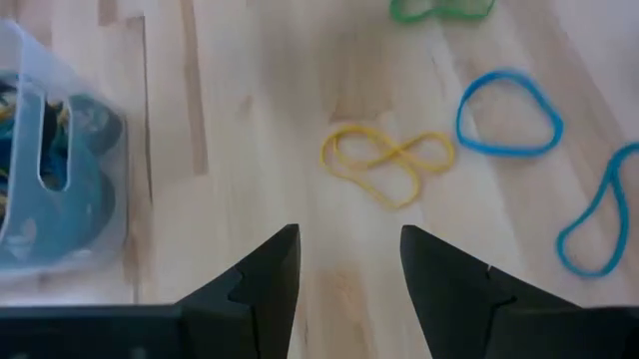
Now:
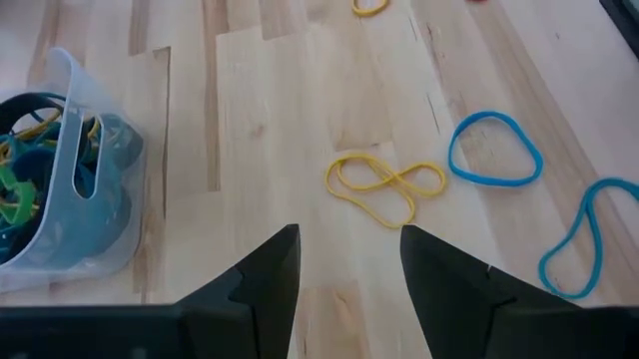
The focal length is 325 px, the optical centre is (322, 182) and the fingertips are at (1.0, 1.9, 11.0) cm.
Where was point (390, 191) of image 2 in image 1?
[392, 167]
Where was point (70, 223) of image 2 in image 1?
[43, 218]
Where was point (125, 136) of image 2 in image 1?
[100, 117]
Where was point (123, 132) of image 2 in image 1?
[97, 113]
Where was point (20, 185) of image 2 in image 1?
out of view
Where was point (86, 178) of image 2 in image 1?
[58, 166]
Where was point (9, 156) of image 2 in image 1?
out of view
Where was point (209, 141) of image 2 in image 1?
[192, 118]
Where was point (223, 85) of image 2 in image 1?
[204, 54]
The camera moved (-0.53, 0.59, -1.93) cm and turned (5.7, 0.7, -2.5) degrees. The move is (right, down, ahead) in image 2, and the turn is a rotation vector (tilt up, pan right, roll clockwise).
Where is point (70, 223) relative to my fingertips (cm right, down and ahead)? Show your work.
Same point in image 1: (43, 218)
Lens distortion: small
Without the rotation = (43, 218) rotated by (-5.7, -0.7, 2.5) degrees = (30, 239)
Parallax in x = 30 - 70 = -40 px
Pixels from centre = 30 - 322 = -292 px
Depth = (focal length * move right - pixels from centre * move ahead) / parallax = (325 * (-0.53) - (-292) * (-1.93)) / (-40) = (-172.25 - 563.56) / (-40) = -735.81 / (-40) = 18.4 cm
Right of the camera ~ -14.5 cm
Down from the camera ~ 2.4 cm
Offset = (right, down, depth) - fingertips = (-14.5, 2.4, 18.4) - (1.0, 1.9, 11.0) = (-15.5, 0.5, 7.4) cm
If I closed now, would that point be between the fingertips? no
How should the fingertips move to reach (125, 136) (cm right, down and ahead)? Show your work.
Same point in image 1: (100, 117)
Lens distortion: small
Without the rotation = (100, 117) rotated by (-5.7, -0.7, 2.5) degrees = (100, 140)
Parallax in x = 100 - 125 = -25 px
Pixels from centre = 100 - 322 = -222 px
Depth = (focal length * move right - pixels from centre * move ahead) / parallax = (325 * (-0.53) - (-222) * (-1.93)) / (-25) = (-172.25 - 428.46) / (-25) = -600.71 / (-25) = 24.0 cm
Right of the camera ~ -14.7 cm
Down from the camera ~ -3.5 cm
Offset = (right, down, depth) - fingertips = (-14.7, -3.5, 24.0) - (1.0, 1.9, 11.0) = (-15.7, -5.4, 13.0) cm
If I closed now, would that point be between the fingertips? no
